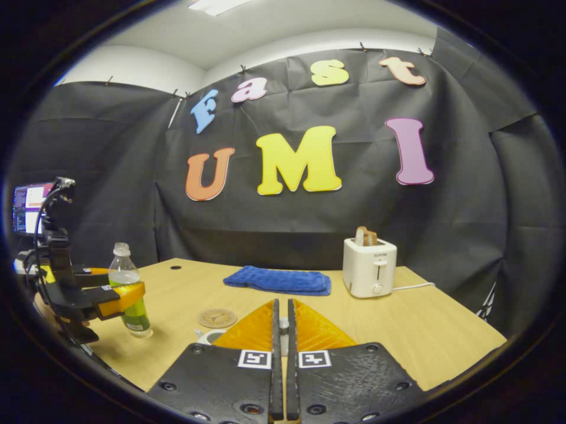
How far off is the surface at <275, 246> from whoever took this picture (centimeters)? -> 77 cm, roughly.
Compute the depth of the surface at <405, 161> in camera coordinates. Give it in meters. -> It's roughly 0.55 m from the lens.
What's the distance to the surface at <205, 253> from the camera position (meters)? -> Looks like 0.91 m.
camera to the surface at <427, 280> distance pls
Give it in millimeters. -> Looks like 523 mm.
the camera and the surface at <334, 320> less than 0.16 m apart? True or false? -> false
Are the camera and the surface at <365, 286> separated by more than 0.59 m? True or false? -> false
